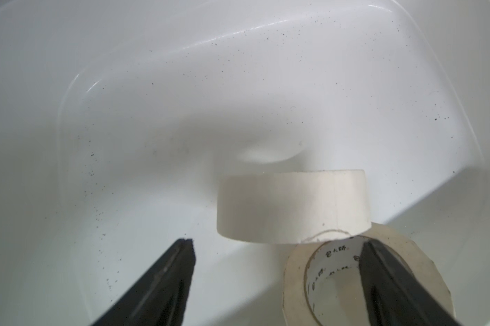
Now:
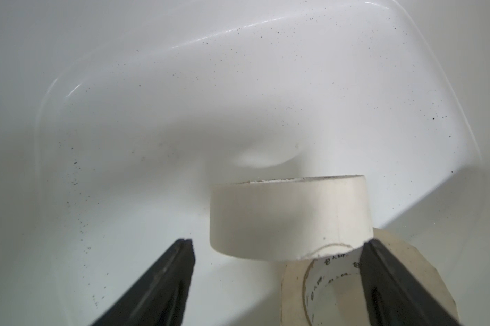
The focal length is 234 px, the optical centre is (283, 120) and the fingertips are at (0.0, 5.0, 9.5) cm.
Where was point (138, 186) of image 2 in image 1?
[150, 178]
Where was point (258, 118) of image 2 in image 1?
[263, 116]
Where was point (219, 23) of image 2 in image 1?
[226, 25]
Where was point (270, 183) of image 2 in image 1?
[274, 174]
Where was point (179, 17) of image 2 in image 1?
[189, 19]
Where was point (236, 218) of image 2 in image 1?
[242, 205]
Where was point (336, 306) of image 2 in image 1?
[336, 298]
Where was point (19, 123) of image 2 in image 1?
[42, 117]
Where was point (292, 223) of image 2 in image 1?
[293, 210]
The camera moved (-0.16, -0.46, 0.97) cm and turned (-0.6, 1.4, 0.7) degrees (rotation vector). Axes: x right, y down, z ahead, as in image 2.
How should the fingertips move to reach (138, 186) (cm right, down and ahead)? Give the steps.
Match in image 1: (150, 178)
Lens distortion: small
With the camera's turn undone = (150, 178) rotated by (0.6, -1.4, -0.7) degrees = (143, 178)
Disparity in y = 178 - 186 = -8 px, too small to triangulate
Depth ~ 20.1 cm
Right of the camera ~ -12.5 cm
Down from the camera ~ 5.4 cm
Offset = (right, down, depth) - fingertips = (-12.5, 5.4, 20.1) - (0.0, 5.0, 9.5) = (-12.5, 0.4, 10.6) cm
Between the fingers? no
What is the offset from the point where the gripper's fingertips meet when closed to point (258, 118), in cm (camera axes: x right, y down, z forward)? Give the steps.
Match in image 1: (263, 116)
Lens distortion: small
With the camera's turn undone = (263, 116) rotated by (0.6, -1.4, -0.7) degrees = (257, 114)
Disparity in y = 114 - 118 = -4 px, too small to triangulate
Depth ~ 23.6 cm
Right of the camera = (x - centre x) * depth / focal length = (258 - 283) * 23.6 / 234 = -2.5 cm
Down from the camera = (y - centre y) * depth / focal length = (118 - 120) * 23.6 / 234 = -0.2 cm
Offset = (right, down, depth) - fingertips = (-2.5, -0.2, 23.6) - (0.0, 5.0, 9.5) = (-2.5, -5.2, 14.1) cm
Between the fingers? no
